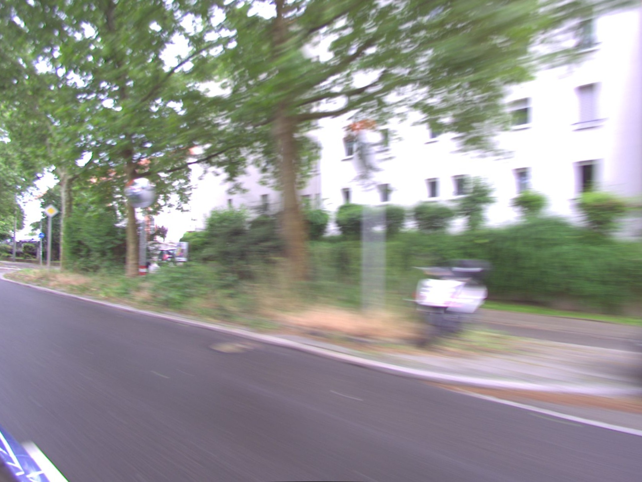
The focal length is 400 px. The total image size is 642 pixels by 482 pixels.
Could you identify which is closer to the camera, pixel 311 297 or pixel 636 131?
pixel 311 297

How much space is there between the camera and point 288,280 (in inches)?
302

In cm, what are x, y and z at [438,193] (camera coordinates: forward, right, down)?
(1764, 517, -205)

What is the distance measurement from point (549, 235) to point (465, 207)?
347 cm

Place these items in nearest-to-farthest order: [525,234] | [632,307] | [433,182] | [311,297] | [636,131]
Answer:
[311,297], [632,307], [525,234], [636,131], [433,182]

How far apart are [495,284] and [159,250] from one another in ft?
39.5

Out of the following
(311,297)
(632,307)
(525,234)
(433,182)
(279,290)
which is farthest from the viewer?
(433,182)

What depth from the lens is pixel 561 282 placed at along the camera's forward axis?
10.1 metres

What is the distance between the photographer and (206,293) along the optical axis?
27.6 ft

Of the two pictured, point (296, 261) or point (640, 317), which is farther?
point (640, 317)

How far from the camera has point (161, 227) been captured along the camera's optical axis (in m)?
15.4

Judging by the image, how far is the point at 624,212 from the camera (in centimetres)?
948

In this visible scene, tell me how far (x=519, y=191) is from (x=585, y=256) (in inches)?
259

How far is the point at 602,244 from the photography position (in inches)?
389

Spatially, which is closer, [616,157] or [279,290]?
[279,290]

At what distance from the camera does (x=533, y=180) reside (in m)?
15.3

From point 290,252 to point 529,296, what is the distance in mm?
7100

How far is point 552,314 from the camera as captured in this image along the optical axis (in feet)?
32.6

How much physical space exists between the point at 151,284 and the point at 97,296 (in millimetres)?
2156

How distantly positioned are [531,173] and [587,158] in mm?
1890

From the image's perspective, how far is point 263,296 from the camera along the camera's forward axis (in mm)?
8052

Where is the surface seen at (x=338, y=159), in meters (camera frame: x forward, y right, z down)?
(21.49, 0.93, -4.25)

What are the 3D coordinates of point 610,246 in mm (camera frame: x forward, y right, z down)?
(9892, 7144, 120)
